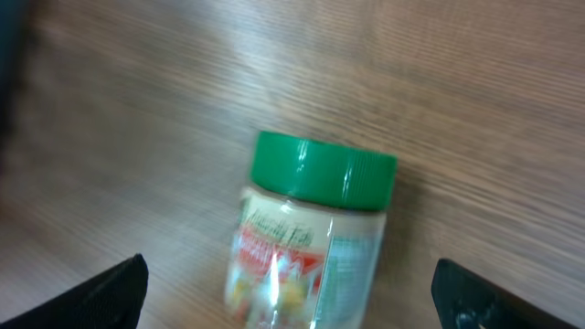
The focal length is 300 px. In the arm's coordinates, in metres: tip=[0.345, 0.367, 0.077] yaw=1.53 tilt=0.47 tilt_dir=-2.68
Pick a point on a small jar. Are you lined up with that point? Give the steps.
Small jar: pixel (315, 196)
Where the gripper would land: (303, 250)
Offset right in the image ≈ 0.004 m
Offset up in the image ≈ 0.021 m
Image right, in the arm's axes = (cos(yaw), sin(yaw)) = (cos(1.53), sin(1.53)) = (0.041, 0.999)
Image up, in the arm's axes = (-sin(yaw), cos(yaw)) = (-0.999, 0.041)
Move = offset right * image right + offset up * image up = 0.004 * (0.041, 0.999) + 0.021 * (-0.999, 0.041) = (-0.021, 0.005) m
New position = tip + move = (0.345, 0.367) + (-0.021, 0.005) = (0.324, 0.372) m
Length of the move = sqrt((-0.021)^2 + 0.005^2) = 0.022 m
Lined up (within 0.02 m)? 0.022 >= 0.02, so no
